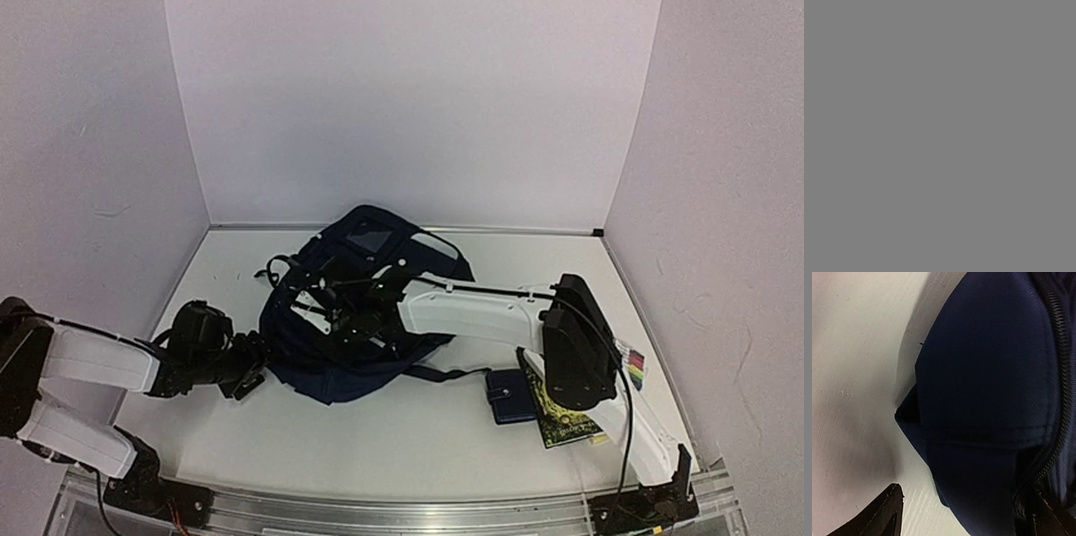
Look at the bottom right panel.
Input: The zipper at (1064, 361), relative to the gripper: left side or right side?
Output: right
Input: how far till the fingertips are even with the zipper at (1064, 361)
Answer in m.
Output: about 0.005 m
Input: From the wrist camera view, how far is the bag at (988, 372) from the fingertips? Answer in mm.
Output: about 63 mm
